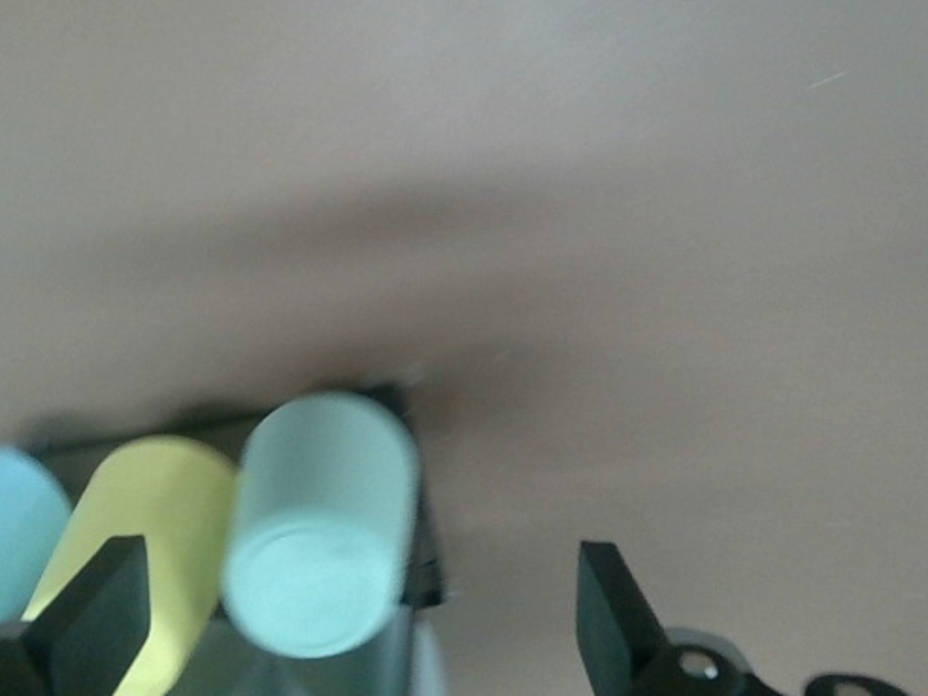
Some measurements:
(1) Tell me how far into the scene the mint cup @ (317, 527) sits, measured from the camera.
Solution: about 0.245 meters
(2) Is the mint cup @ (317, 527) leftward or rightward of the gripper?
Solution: left
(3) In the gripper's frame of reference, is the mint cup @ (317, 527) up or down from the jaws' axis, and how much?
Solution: down 0.029 meters
